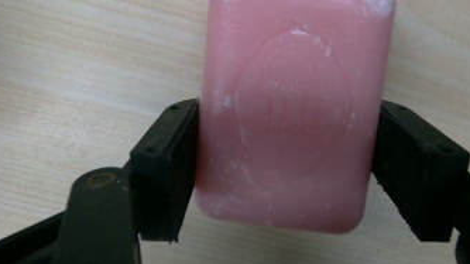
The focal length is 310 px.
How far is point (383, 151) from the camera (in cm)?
8.4
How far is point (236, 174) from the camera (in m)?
0.083
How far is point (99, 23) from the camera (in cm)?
11.4
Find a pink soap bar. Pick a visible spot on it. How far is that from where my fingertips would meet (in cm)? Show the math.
Where the fingertips would meet: at (282, 119), depth ≈ 11.2 cm
Pink soap bar: at (301, 20), depth ≈ 7.5 cm
Ahead = object depth − fingertip depth = 7.5 − 11.2 = -3.7 cm
Right of the fingertips ≈ 0.2 cm
Down from the fingertips ≈ -2.6 cm
Distance = √(ahead² + right² + down²) = √((-3.7)² + 0.2² + (-2.6)²) = 4.5 cm
